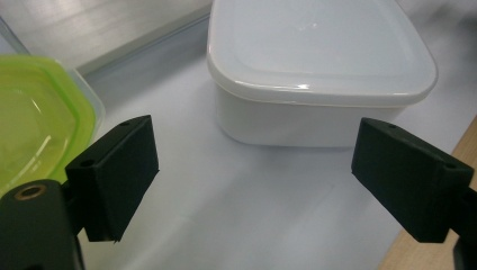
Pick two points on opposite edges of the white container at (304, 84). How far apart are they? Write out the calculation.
Actual size ~ 12.7 cm
Edge pixels: (210, 73), (435, 73)
Size in the image = 435 - 210 = 225 px
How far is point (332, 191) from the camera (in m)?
0.16
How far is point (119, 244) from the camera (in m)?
0.13
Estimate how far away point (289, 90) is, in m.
0.13
